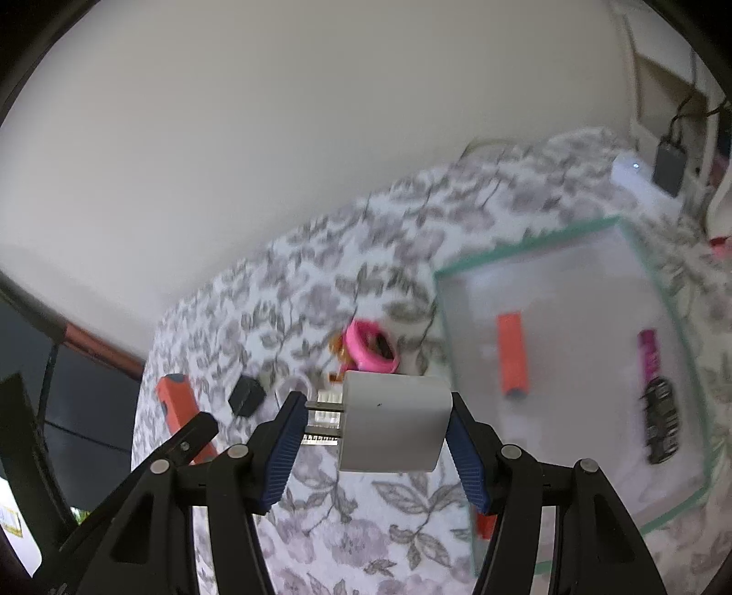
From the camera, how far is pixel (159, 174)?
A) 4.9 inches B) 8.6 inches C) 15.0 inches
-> C) 15.0 inches
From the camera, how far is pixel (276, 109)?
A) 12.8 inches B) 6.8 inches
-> A) 12.8 inches
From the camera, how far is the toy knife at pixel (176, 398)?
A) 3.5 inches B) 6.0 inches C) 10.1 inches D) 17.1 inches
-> B) 6.0 inches
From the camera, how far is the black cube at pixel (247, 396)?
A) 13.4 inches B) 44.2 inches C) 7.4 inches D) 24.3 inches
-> A) 13.4 inches
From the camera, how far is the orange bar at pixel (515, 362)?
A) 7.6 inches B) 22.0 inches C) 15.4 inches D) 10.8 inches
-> A) 7.6 inches
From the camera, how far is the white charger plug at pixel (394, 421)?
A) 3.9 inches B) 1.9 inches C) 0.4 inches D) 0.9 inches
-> A) 3.9 inches
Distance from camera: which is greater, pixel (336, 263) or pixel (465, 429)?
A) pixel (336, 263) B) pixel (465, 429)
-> A) pixel (336, 263)
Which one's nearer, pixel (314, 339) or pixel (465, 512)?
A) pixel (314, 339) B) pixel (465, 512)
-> B) pixel (465, 512)
